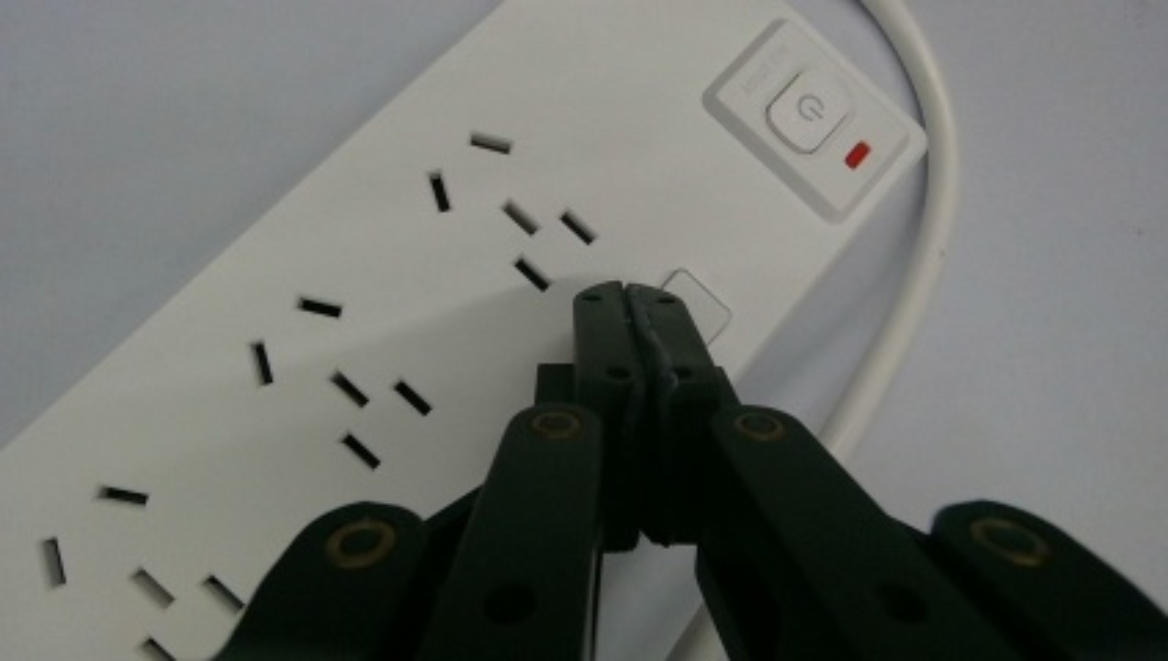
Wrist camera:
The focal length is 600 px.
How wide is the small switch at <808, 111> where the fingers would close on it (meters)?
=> 0.013 meters.
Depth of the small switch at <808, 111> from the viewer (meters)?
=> 0.123 meters.
